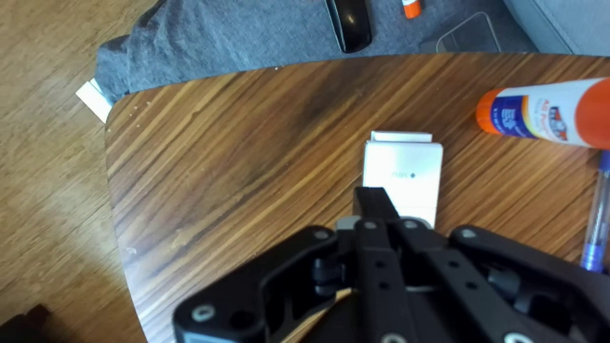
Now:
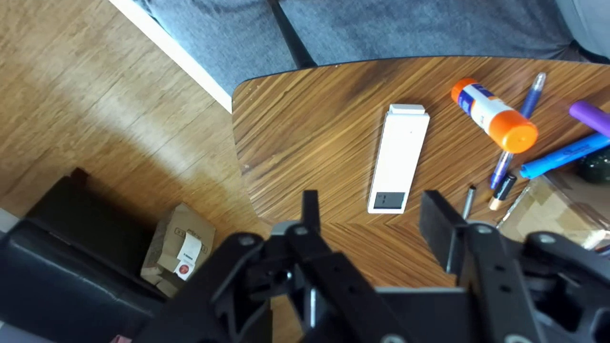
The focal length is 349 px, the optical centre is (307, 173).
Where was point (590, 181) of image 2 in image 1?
out of view
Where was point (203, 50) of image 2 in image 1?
hidden
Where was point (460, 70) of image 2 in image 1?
[485, 76]
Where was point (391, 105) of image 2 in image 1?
[374, 132]
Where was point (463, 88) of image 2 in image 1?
[497, 96]
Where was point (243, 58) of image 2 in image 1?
hidden
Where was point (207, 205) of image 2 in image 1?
out of view
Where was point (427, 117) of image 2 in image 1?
[438, 149]
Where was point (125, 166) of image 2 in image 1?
[95, 303]
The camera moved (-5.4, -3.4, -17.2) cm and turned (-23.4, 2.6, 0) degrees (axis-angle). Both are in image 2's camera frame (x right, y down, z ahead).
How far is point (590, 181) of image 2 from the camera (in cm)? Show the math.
Same point in image 1: out of view, so can't triangulate
Estimated depth ~ 39.7 cm
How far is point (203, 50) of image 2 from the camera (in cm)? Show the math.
Same point in image 1: hidden, so can't triangulate
Estimated depth ~ 79.4 cm
